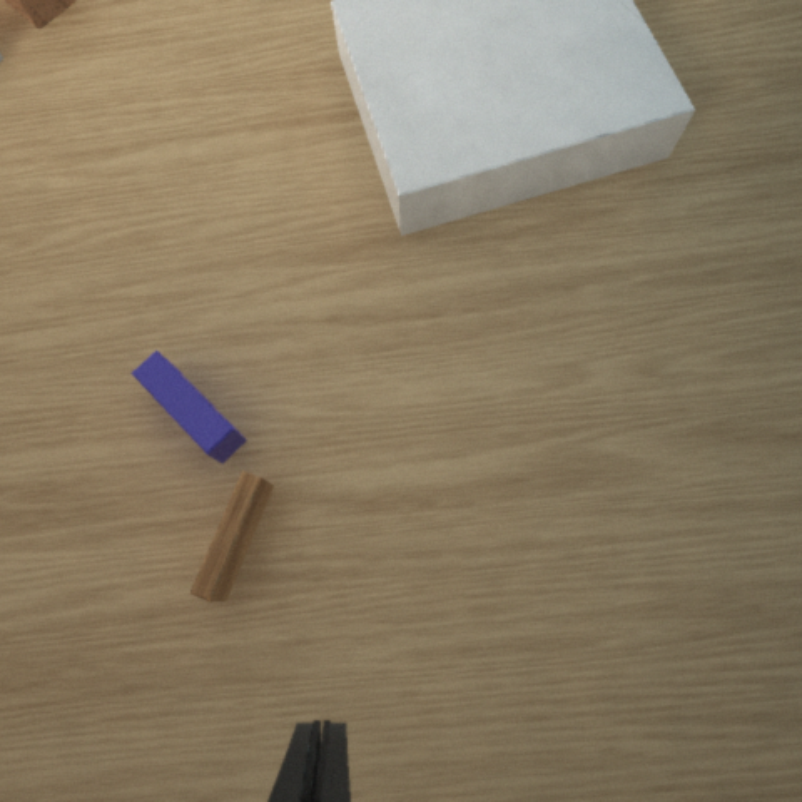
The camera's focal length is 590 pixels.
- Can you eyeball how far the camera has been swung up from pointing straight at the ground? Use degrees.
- 17 deg
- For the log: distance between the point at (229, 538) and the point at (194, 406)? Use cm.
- 5.7 centimetres
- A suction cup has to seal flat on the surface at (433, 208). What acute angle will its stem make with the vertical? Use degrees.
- 90 deg
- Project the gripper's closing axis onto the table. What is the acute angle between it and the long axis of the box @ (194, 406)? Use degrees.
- 45 deg
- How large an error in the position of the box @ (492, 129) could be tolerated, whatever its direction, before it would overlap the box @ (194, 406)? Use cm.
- 12.0 centimetres
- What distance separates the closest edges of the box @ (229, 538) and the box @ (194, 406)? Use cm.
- 1.6 centimetres
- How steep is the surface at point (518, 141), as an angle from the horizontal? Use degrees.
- 0 deg
